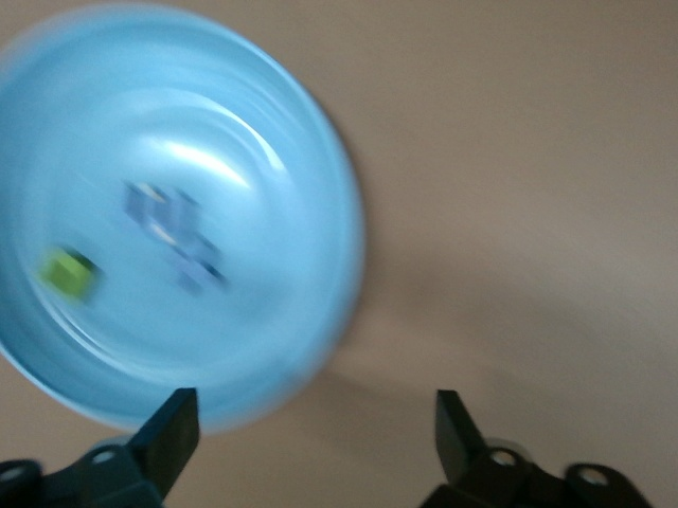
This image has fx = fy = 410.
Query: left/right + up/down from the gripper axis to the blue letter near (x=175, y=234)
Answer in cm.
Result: You'd move 8cm left and 7cm up.
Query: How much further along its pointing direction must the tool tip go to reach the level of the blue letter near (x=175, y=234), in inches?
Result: 2in or so.
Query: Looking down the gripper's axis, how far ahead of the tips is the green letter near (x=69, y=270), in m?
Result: Looks like 0.06m.
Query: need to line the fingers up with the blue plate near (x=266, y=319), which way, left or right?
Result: Should be left.
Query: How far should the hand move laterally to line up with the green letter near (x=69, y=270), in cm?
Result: Approximately 13cm left.
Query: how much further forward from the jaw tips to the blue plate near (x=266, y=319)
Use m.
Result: Roughly 0.05m ahead of the tips.
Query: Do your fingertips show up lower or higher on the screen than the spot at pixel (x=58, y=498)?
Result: The fingertips are higher in the picture.
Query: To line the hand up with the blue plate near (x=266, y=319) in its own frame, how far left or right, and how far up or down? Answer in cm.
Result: It's 3cm left and 3cm up.
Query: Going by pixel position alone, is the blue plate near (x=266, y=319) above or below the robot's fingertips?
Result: The blue plate near (x=266, y=319) appears above the robot's fingertips in the image.
